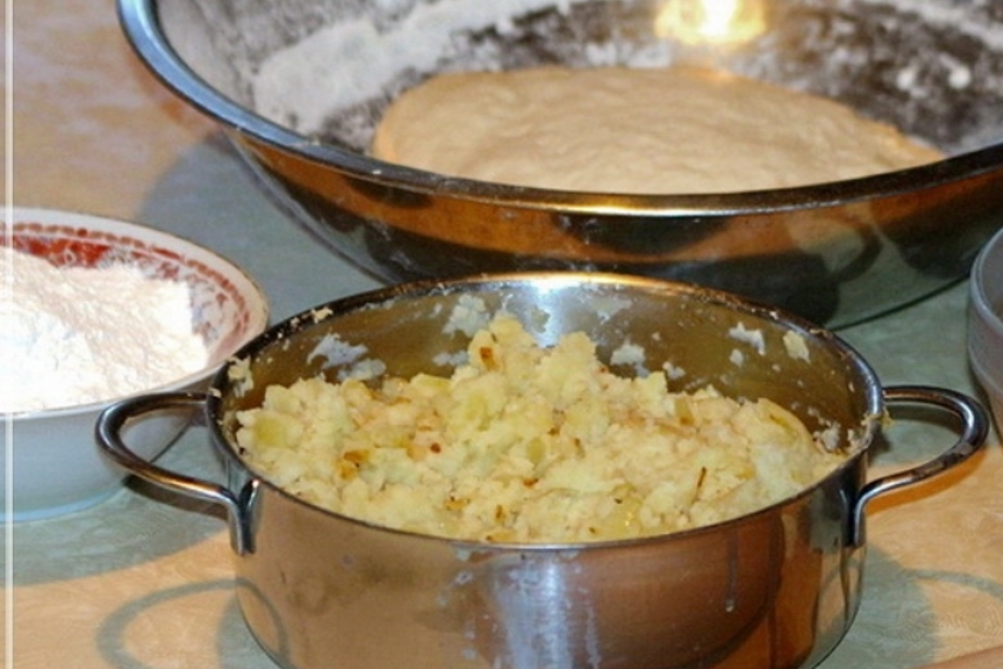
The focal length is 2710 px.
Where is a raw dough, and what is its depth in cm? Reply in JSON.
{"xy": [634, 132], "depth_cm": 104.4}
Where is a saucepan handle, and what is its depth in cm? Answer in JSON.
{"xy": [167, 475], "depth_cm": 80.3}
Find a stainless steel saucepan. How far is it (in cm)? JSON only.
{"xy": [550, 596], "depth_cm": 76.1}
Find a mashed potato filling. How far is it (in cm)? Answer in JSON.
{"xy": [528, 448], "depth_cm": 85.0}
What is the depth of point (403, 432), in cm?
86.0
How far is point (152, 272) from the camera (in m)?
0.987
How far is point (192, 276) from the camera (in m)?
0.979
